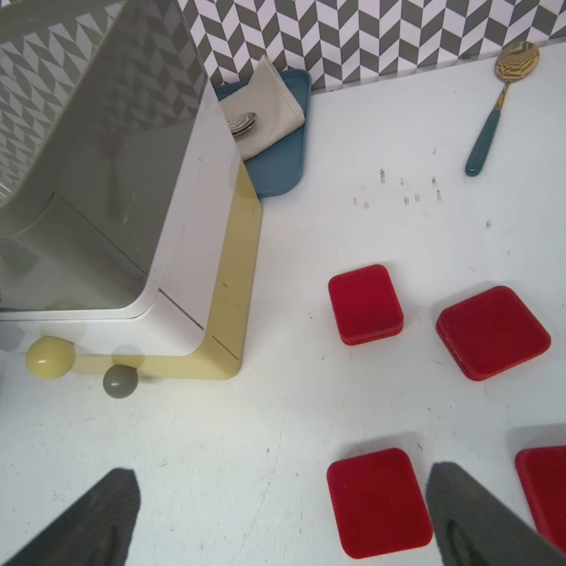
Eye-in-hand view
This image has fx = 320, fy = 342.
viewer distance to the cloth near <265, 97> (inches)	17.0
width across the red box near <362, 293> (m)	0.053
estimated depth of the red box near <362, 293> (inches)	10.9
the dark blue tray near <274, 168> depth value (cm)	39.6
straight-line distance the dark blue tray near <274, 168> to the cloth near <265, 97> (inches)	4.4
